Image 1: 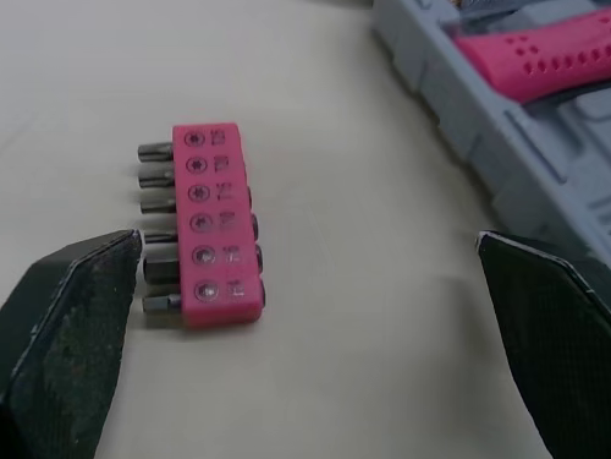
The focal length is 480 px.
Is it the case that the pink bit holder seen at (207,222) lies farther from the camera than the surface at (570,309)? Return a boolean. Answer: true
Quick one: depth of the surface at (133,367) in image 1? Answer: approx. 91 millimeters
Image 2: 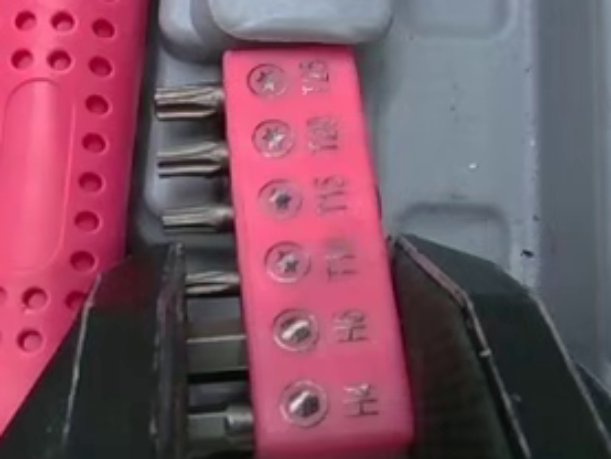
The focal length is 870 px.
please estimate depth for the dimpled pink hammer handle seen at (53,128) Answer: approx. 98 millimeters
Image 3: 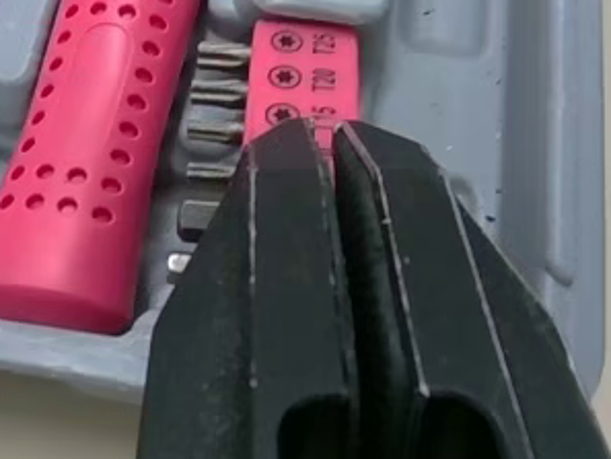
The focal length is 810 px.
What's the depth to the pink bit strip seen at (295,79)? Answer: approx. 117 millimeters
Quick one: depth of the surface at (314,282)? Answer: approx. 66 millimeters
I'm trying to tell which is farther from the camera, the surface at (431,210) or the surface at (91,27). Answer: the surface at (91,27)
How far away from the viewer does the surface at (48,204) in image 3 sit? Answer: approx. 105 millimeters
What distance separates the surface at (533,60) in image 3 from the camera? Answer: approx. 121 millimeters
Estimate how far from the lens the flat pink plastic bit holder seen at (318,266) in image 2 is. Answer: approx. 96 millimeters
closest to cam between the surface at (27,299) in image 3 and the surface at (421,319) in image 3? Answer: the surface at (421,319) in image 3
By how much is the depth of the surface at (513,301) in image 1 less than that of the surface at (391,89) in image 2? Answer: 29 millimeters
